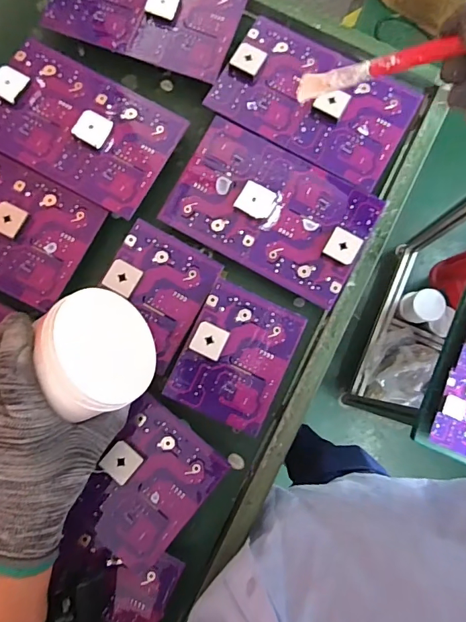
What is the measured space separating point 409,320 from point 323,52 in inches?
41.80

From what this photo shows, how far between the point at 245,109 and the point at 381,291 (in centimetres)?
113.8

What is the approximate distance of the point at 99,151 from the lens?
1.468ft

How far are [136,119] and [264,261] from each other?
205 mm

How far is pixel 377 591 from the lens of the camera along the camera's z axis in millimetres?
269

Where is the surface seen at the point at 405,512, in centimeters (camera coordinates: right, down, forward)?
(15.0, 17.4, 37.3)

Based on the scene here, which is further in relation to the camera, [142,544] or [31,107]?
[31,107]

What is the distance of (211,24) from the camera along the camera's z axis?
0.468m

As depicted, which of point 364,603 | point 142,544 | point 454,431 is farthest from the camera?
point 454,431

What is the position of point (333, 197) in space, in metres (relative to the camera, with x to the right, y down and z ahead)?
(0.103, -0.116, 0.441)

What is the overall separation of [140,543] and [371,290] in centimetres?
128.6

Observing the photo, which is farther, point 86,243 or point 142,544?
point 86,243

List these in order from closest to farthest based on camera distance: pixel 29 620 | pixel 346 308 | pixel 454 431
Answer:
1. pixel 29 620
2. pixel 346 308
3. pixel 454 431

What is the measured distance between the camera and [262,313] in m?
0.431

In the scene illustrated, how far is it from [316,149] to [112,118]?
0.217m

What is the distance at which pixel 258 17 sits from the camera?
0.477 m

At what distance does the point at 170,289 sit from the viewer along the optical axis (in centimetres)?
43.3

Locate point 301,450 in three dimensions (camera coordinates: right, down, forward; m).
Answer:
(0.192, 0.392, 1.209)

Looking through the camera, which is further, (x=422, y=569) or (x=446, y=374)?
(x=446, y=374)

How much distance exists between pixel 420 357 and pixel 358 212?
91.3cm

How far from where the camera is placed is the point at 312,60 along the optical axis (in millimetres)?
466

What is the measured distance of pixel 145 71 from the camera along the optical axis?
48.1 cm

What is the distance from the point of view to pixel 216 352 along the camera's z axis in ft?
1.346
